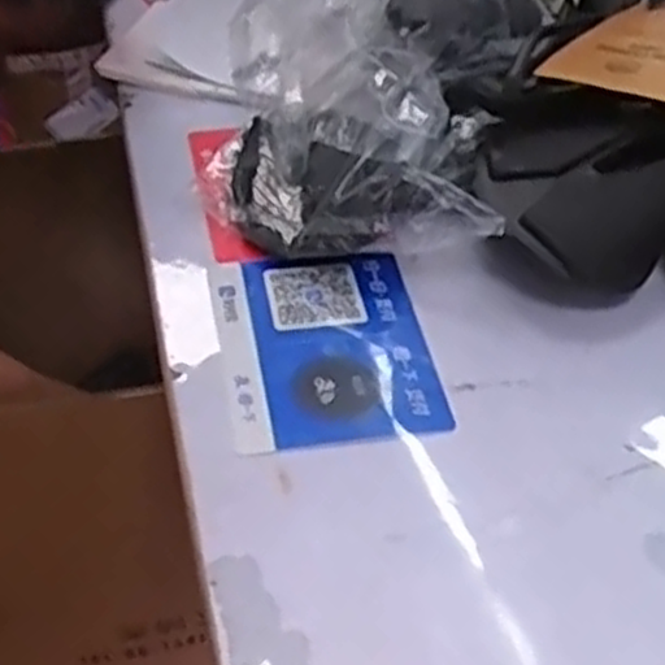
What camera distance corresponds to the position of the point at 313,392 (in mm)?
542

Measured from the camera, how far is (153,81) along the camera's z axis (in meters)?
0.782

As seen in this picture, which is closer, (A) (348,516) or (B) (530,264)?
(A) (348,516)

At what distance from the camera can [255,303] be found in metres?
0.597

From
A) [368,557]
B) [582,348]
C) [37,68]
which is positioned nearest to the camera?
[368,557]

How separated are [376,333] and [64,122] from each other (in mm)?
1279

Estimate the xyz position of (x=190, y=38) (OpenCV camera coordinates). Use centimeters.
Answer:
(-11.0, -22.8, 77.2)

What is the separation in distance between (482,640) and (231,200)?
32.7cm

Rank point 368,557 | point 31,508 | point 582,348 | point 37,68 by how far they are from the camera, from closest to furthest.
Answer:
point 368,557 → point 582,348 → point 31,508 → point 37,68

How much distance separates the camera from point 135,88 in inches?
29.64

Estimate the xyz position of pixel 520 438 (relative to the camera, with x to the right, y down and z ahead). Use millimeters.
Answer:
(98, 55, 517)

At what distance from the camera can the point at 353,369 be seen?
1.833 feet

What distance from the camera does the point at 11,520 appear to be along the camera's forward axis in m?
0.817

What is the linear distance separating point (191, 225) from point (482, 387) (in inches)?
8.49

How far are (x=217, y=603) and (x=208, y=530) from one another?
3.9 cm

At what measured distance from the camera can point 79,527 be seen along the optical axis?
838 millimetres

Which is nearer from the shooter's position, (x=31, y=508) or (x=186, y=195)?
(x=186, y=195)

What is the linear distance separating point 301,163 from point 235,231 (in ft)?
0.198

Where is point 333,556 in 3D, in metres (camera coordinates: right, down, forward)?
(0.000, 0.105, 0.462)

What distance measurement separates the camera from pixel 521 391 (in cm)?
54.1

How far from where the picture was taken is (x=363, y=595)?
44.6 cm

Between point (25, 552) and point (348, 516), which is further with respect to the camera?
point (25, 552)

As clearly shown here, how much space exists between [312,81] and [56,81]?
1.223 m
